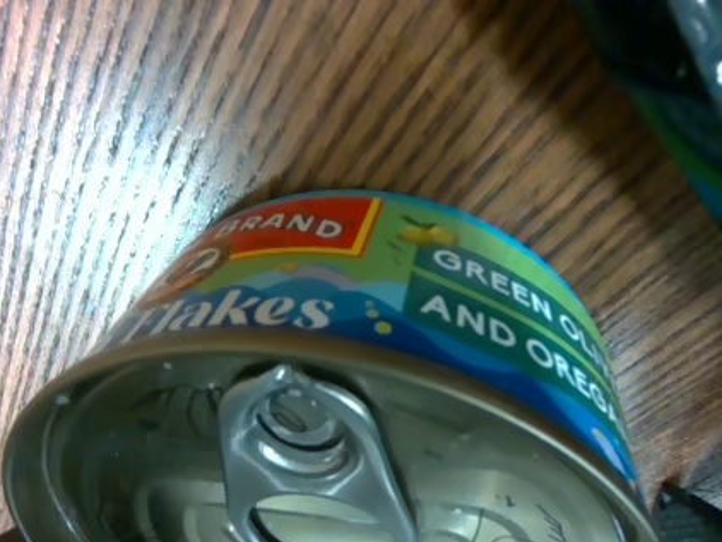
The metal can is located 1.8 inches from the end effector's fingertips.
